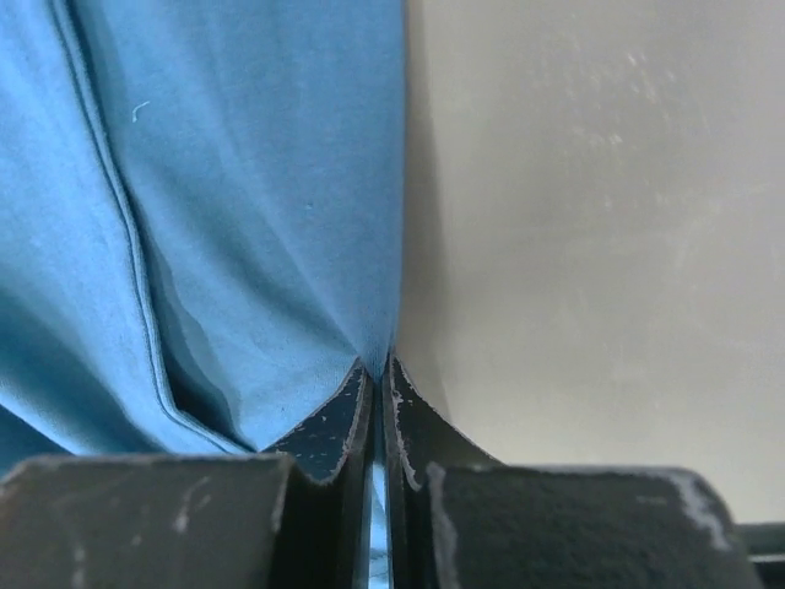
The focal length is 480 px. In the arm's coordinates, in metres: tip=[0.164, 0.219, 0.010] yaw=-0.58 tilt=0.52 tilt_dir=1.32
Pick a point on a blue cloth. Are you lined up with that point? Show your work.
Blue cloth: pixel (202, 150)
Spot straight below the gripper: (380, 363)
Gap right in the image ≈ -0.048 m
Gap up in the image ≈ 0.063 m
Image right, in the arm's axes = (cos(yaw), sin(yaw)) = (cos(-0.58), sin(-0.58)) = (0.836, -0.548)
Image up, in the arm's axes = (-sin(yaw), cos(yaw)) = (0.548, 0.836)
Move = gap right × image right + gap up × image up = -0.048 × (0.836, -0.548) + 0.063 × (0.548, 0.836) = (-0.006, 0.079) m
New position = tip + move = (0.164, 0.219) + (-0.006, 0.079) = (0.158, 0.298) m
Distance to move = √((-0.006)² + 0.079²) = 0.079 m
Lined up (within 0.02 m)? 0.079 ≥ 0.02, so no
